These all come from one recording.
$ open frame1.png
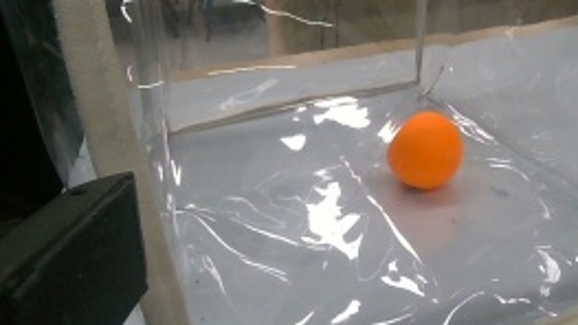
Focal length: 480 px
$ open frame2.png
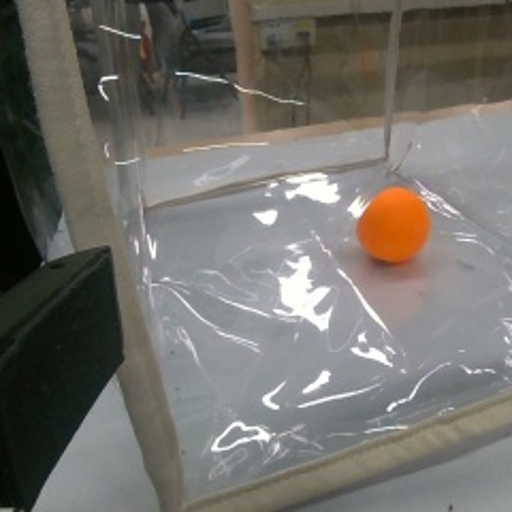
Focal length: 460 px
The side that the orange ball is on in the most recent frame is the right.
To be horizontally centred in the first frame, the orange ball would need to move left.
